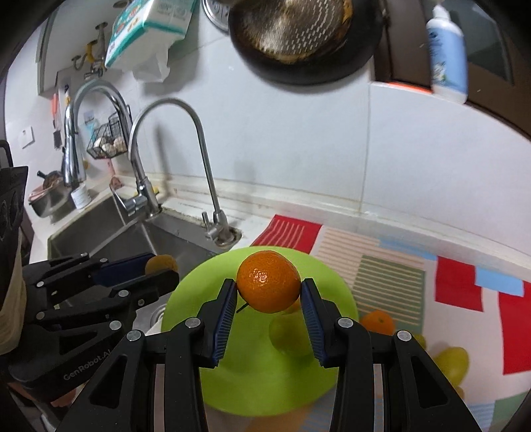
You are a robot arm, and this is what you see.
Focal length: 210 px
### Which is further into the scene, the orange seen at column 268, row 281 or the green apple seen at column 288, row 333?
green apple

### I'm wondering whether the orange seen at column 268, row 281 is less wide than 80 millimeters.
Yes.

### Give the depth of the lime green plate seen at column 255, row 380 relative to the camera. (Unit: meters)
0.156

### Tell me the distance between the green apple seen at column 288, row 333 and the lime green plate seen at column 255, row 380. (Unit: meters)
0.061

